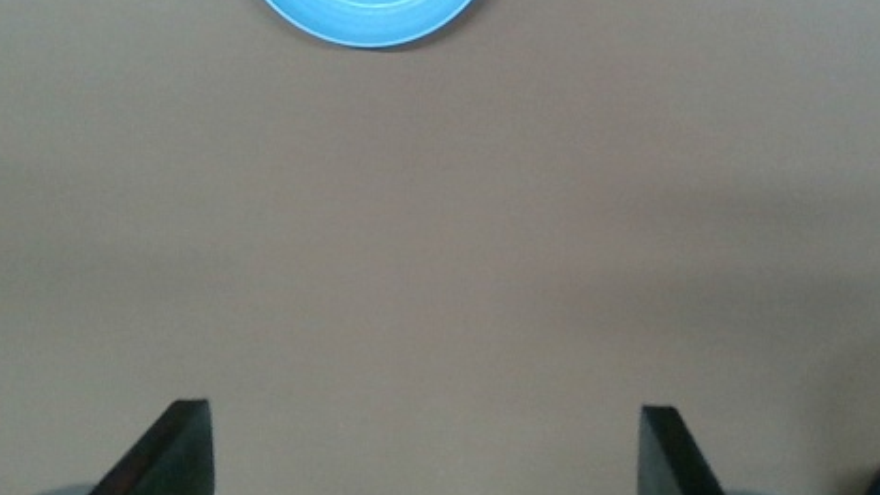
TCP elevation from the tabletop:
42 cm.
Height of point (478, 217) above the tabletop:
0 cm.
